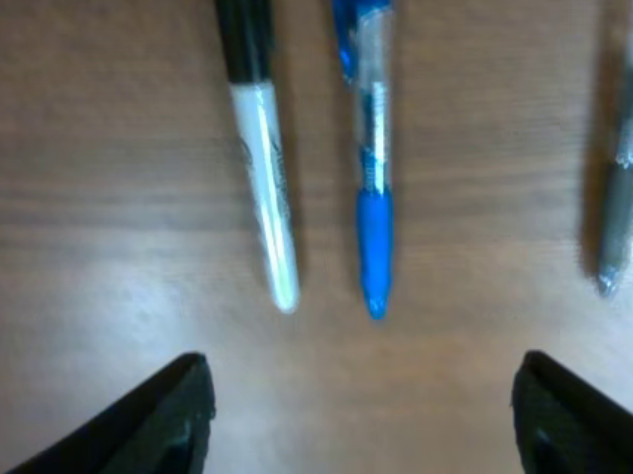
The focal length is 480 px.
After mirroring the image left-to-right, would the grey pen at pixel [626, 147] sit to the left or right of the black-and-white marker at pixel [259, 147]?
left
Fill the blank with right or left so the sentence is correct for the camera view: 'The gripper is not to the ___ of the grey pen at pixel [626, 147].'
right
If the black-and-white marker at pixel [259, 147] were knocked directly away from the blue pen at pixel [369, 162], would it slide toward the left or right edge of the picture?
left
